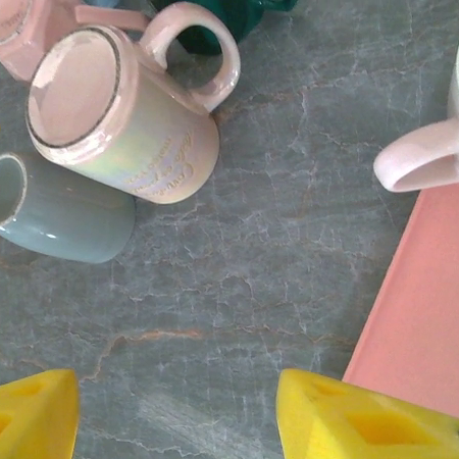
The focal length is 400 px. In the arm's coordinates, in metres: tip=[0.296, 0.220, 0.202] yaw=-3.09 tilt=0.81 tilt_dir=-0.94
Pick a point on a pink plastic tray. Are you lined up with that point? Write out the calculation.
Pink plastic tray: pixel (427, 349)
Where the gripper would land if lowered straight down: (324, 343)
Error right in the image ≈ 0.055 m
Error up in the image ≈ -0.002 m
Image right, in the arm's axes = (cos(yaw), sin(yaw)) = (cos(-3.09), sin(-3.09)) = (-0.999, -0.052)
Image up, in the arm's axes = (-sin(yaw), cos(yaw)) = (0.052, -0.999)
Move = error right * image right + error up * image up = 0.055 * (-0.999, -0.052) + (-0.002) * (0.052, -0.999) = (-0.055, -0.001) m
Target = tip + move = (0.296, 0.220) + (-0.055, -0.001) = (0.241, 0.219) m
Distance to move = sqrt((-0.055)^2 + (-0.001)^2) = 0.055 m
Lined up (within 0.02 m)? 0.055 >= 0.02, so no
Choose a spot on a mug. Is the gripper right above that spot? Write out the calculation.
Mug: pixel (109, 116)
Where the gripper would land if lowered straight down: (324, 343)
Error right in the image ≈ -0.079 m
Error up in the image ≈ 0.120 m
Image right, in the arm's axes = (cos(yaw), sin(yaw)) = (cos(-3.09), sin(-3.09)) = (-0.999, -0.052)
Image up, in the arm's axes = (-sin(yaw), cos(yaw)) = (0.052, -0.999)
Move = error right * image right + error up * image up = -0.079 * (-0.999, -0.052) + 0.120 * (0.052, -0.999) = (0.085, -0.116) m
Target = tip + move = (0.296, 0.220) + (0.085, -0.116) = (0.381, 0.104) m
Distance to move = sqrt(0.085^2 + (-0.116)^2) = 0.144 m
Lined up (within 0.02 m)? 0.144 >= 0.02, so no
